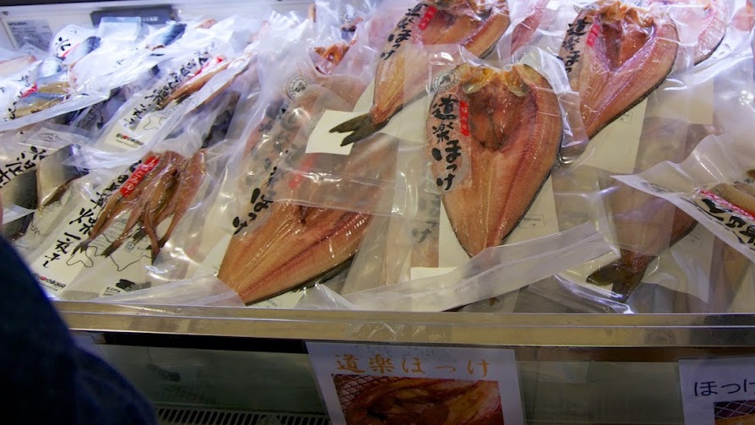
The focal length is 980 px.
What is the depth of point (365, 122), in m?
1.373
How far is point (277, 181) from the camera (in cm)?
133.3
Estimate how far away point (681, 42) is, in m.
1.446
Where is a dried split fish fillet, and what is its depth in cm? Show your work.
Location: (491, 149)
Endpoints: (474, 255), (509, 68)
Size in pixels = √((509 − 474)² + (255 − 68)²) = 190 px
True size ≈ 25.5 cm
Distance = focal length × true size ÷ size in pixels = 980 × 25.5 ÷ 190 = 131.5 cm
